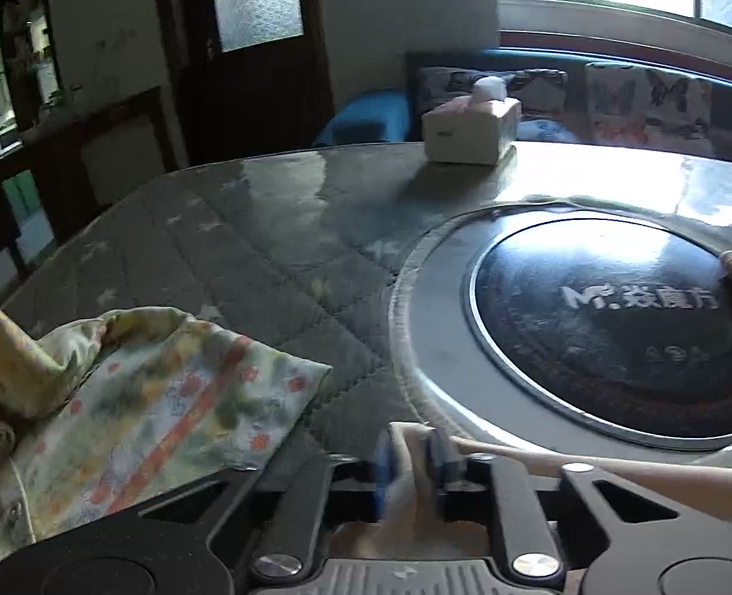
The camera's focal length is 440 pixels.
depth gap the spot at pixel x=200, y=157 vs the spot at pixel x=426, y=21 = 60 centimeters
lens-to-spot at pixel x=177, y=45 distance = 192 centimeters
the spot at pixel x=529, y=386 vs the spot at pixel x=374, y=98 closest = the spot at pixel x=529, y=386
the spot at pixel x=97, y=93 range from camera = 198 centimeters
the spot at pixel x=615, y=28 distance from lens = 190 centimeters
